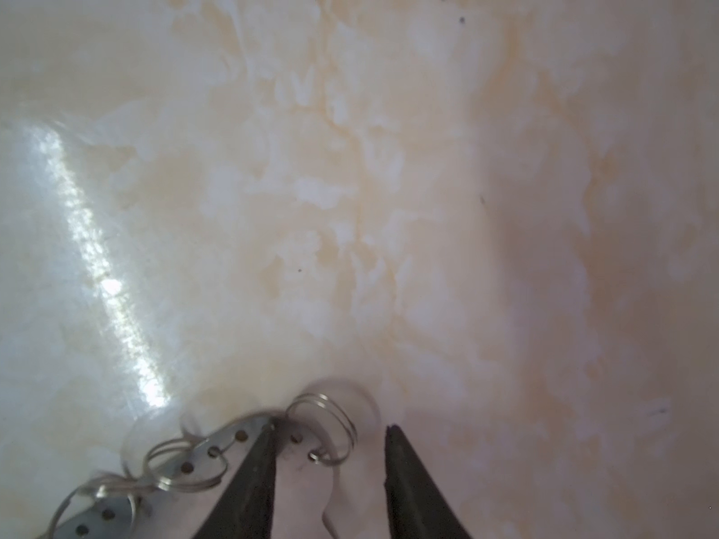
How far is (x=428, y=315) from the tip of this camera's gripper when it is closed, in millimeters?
50

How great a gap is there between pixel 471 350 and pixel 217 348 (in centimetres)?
8.2

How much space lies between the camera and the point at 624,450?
0.399 ft

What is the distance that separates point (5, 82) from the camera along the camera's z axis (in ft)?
0.230

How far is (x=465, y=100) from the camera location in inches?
3.64

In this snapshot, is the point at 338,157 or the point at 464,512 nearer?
the point at 338,157

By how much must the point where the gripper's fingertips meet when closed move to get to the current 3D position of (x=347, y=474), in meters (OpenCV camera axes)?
(0.006, 0.015, 0.010)

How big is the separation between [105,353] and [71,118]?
6.3 cm

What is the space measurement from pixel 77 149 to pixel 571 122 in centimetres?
14.4

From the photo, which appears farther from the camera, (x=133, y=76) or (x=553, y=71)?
(x=553, y=71)

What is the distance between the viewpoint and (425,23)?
0.286 ft

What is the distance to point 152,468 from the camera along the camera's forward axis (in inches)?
3.61

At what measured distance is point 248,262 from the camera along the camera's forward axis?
88mm

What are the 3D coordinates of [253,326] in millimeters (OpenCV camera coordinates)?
(-33, 17, 91)

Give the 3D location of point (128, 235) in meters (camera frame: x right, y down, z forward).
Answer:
(-0.067, -0.009, 0.081)

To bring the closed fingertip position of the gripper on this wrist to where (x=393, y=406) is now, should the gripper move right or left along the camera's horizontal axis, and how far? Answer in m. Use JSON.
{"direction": "right", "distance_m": 0.022}

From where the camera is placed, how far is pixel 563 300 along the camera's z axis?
0.354ft

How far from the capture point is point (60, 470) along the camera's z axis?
87mm

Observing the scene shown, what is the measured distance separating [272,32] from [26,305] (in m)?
0.101

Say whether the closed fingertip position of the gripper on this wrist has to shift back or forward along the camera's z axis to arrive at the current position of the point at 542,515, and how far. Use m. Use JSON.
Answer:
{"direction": "forward", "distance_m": 0.027}

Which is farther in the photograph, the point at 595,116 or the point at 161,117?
the point at 595,116

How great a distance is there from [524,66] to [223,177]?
0.093 m

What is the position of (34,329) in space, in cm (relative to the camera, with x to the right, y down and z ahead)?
(-9.6, 1.7, 7.9)

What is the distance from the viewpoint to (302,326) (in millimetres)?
94

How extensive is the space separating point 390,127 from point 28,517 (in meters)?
0.163
